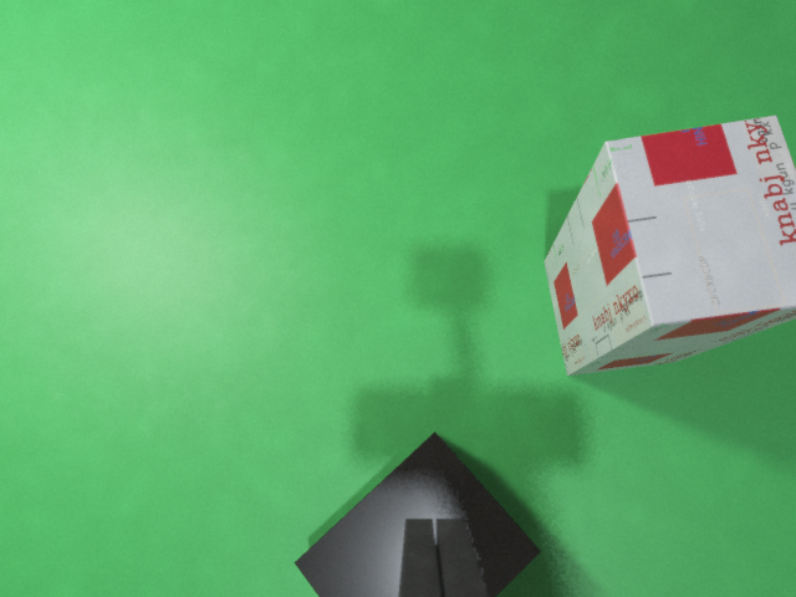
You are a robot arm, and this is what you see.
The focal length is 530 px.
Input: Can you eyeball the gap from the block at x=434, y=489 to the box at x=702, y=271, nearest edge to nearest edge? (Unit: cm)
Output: Approx. 10.1 cm
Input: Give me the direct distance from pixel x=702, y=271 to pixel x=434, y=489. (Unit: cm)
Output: Approx. 21.2 cm
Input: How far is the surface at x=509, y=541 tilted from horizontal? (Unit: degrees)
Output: Approx. 0°
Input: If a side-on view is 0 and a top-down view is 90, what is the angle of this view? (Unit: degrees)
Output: Approx. 74°
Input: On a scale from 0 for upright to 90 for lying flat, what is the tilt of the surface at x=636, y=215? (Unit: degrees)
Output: Approx. 90°
